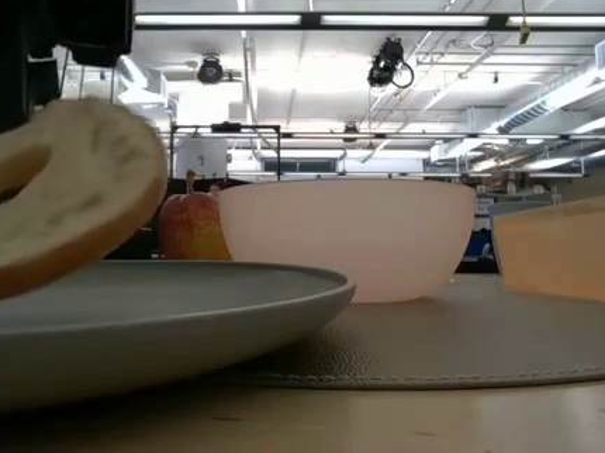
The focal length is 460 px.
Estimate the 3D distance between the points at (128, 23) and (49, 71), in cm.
5.5
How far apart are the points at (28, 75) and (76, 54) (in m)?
0.062
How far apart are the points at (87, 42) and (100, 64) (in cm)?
2.1
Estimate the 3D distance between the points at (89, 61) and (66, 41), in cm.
2.2
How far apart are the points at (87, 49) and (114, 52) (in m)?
0.020
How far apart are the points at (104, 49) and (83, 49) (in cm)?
1.7
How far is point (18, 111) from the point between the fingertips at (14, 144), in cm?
1.4
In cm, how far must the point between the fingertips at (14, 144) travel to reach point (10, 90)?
2.3
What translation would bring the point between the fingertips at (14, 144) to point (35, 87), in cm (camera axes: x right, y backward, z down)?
-1.2, -4.4, -3.5
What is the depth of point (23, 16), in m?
0.208
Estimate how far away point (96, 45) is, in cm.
27.9
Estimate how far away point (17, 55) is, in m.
0.202
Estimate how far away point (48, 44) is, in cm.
27.0
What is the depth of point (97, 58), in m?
0.294
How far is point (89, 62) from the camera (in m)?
0.295
